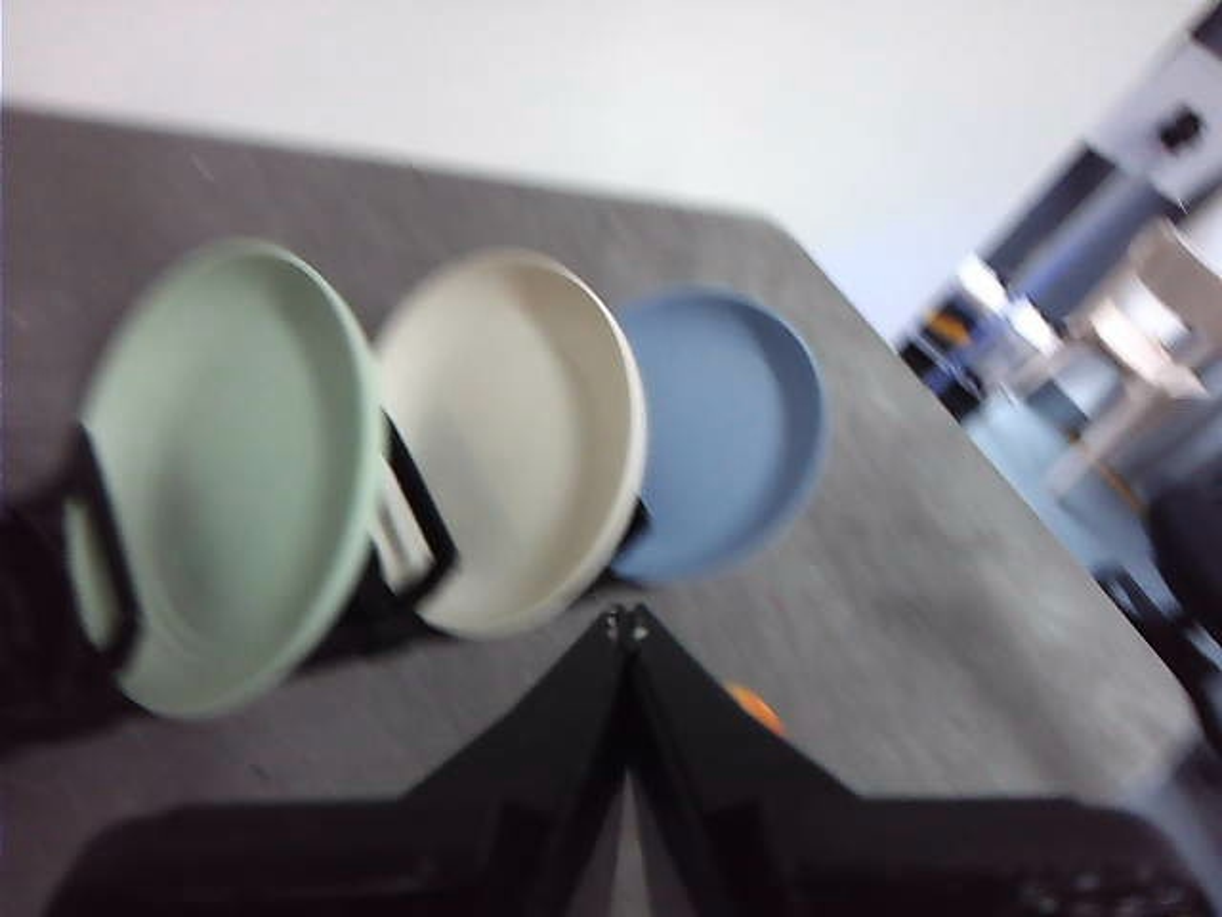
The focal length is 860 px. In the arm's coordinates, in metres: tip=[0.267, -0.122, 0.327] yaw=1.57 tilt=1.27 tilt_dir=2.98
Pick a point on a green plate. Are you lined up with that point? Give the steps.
Green plate: at (224, 470)
Spot straight below the gripper: below the picture
Gap right in the picture ~ -0.092 m
Gap up in the picture ~ 0.222 m
Picture right, in the arm's axes = (cos(yaw), sin(yaw)) = (cos(1.57), sin(1.57)) = (0.001, 1.000)
Picture up, in the arm's axes = (-sin(yaw), cos(yaw)) = (-1.000, 0.001)
Move = gap right * picture right + gap up * picture up = -0.092 * (0.001, 1.000) + 0.222 * (-1.000, 0.001) = (-0.222, -0.092) m
New position = tip + move = (0.267, -0.122) + (-0.222, -0.092) = (0.045, -0.214) m
Length of the move = sqrt((-0.222)**2 + (-0.092)**2) = 0.240 m
Lined up (within 0.02 m)? 0.240 >= 0.02, so no
